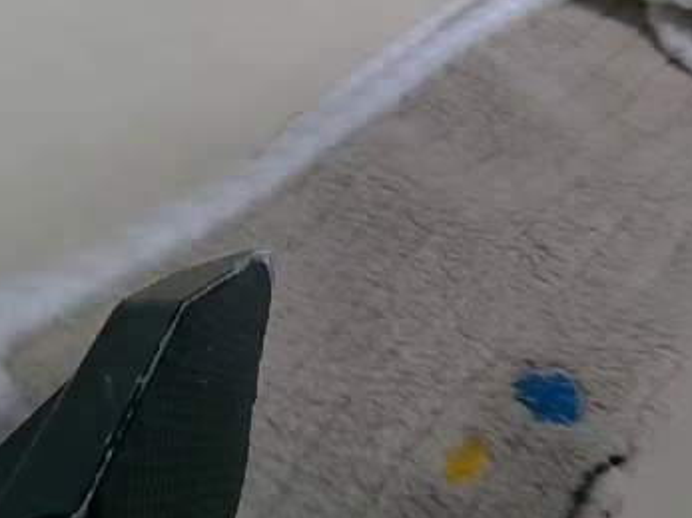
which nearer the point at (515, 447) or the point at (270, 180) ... The point at (515, 447)
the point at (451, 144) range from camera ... 17.2 cm
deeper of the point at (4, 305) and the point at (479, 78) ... The point at (479, 78)
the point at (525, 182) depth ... 16.6 cm
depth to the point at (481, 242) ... 15.4 cm
